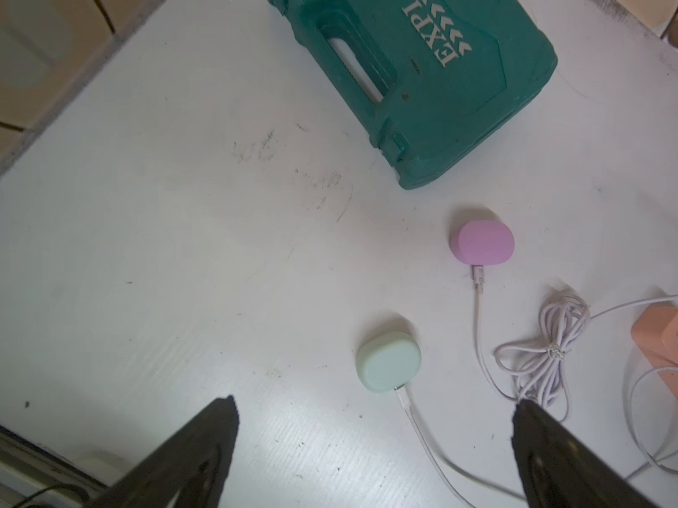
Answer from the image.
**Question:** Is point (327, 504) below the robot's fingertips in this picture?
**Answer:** yes

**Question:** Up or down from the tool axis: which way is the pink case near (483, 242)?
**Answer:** down

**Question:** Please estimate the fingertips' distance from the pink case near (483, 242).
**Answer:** 21 centimeters

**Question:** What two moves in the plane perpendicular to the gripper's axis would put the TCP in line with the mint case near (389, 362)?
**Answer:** right by 1 centimeter, down by 11 centimeters

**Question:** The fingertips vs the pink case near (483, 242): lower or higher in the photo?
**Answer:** lower

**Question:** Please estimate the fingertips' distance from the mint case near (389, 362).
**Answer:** 17 centimeters

